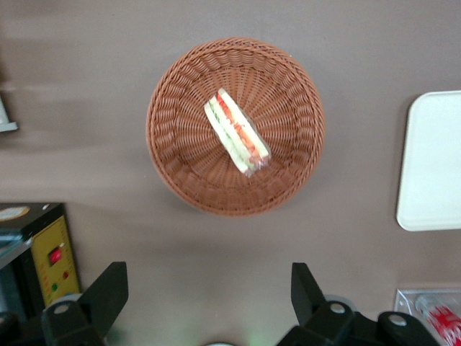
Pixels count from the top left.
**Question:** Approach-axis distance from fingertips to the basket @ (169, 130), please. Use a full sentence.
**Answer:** Counting only the direction the gripper points, the basket @ (169, 130) is ahead of the jaw tips by 347 millimetres.

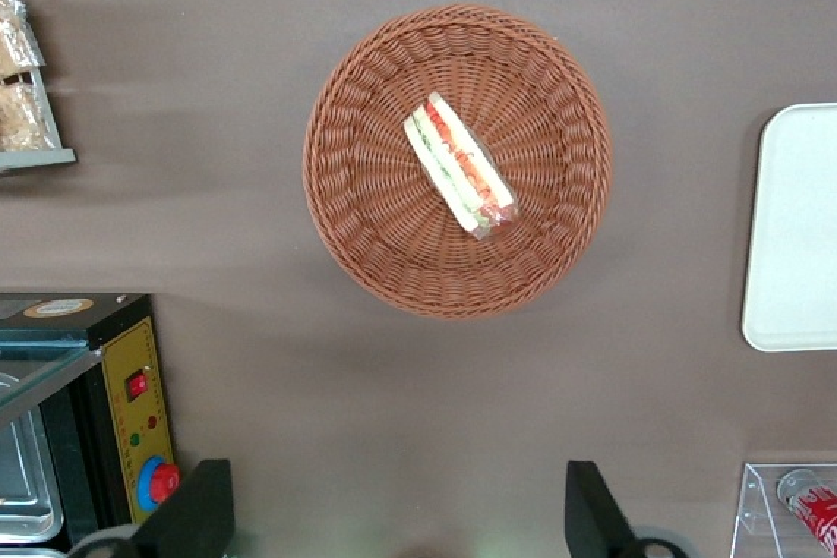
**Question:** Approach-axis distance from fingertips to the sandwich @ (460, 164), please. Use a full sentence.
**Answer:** Counting only the direction the gripper points, the sandwich @ (460, 164) is ahead of the jaw tips by 355 millimetres.

